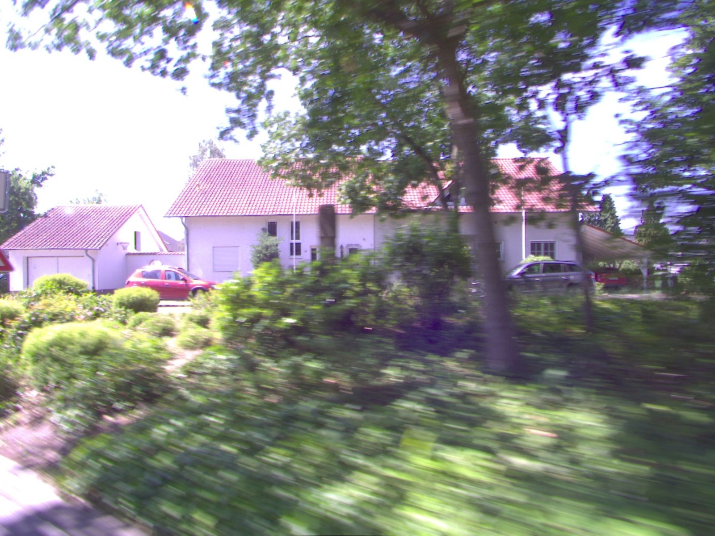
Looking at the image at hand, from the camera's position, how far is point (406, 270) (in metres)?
8.32

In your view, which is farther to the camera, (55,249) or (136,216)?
(136,216)

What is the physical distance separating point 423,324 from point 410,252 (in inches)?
51.3

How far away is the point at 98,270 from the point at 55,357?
1780cm

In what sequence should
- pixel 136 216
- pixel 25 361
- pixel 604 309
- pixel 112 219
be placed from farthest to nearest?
1. pixel 136 216
2. pixel 112 219
3. pixel 604 309
4. pixel 25 361

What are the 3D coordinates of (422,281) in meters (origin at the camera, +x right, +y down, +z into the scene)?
(1.14, 0.23, 7.76)

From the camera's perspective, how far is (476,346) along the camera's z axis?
660cm

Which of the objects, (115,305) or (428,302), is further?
(115,305)

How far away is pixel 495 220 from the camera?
4.81 metres

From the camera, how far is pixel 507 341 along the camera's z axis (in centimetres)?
472

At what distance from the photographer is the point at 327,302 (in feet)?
21.4

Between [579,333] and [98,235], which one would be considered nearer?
[579,333]

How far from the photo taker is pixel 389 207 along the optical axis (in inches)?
513

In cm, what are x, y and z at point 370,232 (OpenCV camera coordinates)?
(67, -185, 2378)

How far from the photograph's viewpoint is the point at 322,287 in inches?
271

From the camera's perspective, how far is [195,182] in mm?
26247

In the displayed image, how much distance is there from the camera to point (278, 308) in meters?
6.46

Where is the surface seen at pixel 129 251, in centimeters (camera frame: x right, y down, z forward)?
(-1261, -90, 2379)

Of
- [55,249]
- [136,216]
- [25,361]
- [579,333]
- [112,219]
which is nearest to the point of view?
[25,361]

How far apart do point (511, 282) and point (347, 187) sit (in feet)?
29.2

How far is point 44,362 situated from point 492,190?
569 centimetres

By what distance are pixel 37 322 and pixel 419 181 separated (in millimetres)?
10824

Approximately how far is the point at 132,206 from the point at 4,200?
18716 millimetres
